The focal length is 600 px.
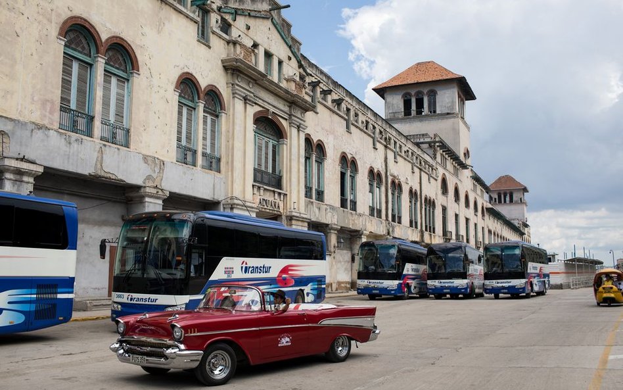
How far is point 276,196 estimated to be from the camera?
100.0 feet

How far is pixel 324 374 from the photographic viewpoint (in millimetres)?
9391

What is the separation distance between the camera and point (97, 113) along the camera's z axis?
66.3 feet

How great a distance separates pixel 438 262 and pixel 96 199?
19.4 metres

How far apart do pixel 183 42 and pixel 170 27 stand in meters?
0.84

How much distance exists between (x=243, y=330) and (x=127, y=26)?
16183 mm

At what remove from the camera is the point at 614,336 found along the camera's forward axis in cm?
1375

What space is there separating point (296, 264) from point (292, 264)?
0.91 ft

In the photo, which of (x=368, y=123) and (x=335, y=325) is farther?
(x=368, y=123)

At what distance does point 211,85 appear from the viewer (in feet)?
85.6

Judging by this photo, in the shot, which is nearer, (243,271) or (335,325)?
(335,325)

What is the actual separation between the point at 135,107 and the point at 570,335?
1614 cm

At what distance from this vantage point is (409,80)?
72.1m

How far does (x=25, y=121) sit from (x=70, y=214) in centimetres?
522

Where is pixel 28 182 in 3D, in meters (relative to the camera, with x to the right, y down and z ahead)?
(-8.22, -0.36, 17.39)

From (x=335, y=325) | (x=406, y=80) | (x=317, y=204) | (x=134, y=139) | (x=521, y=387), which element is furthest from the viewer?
(x=406, y=80)

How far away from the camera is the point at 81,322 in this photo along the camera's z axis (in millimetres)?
17547

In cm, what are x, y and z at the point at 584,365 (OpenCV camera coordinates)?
(446, 278, 979)

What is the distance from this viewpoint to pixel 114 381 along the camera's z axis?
8836 millimetres

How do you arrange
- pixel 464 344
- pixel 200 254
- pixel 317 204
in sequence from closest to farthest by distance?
pixel 464 344, pixel 200 254, pixel 317 204

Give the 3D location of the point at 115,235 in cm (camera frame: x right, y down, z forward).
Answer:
(-723, 148, 2206)

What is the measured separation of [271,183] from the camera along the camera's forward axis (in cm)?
3052

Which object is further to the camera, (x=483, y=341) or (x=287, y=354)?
(x=483, y=341)
